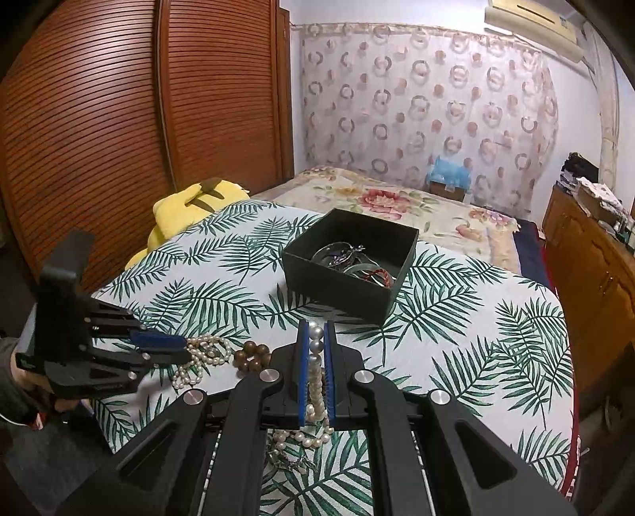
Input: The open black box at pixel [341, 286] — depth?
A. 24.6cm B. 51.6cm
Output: A
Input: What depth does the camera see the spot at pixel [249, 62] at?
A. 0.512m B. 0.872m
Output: B
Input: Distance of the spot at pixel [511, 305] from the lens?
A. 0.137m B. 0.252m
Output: B
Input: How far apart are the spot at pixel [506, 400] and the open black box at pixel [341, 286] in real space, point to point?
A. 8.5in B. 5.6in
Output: A
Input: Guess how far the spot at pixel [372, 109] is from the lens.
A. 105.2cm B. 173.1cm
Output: B
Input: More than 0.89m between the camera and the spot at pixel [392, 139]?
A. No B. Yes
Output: B
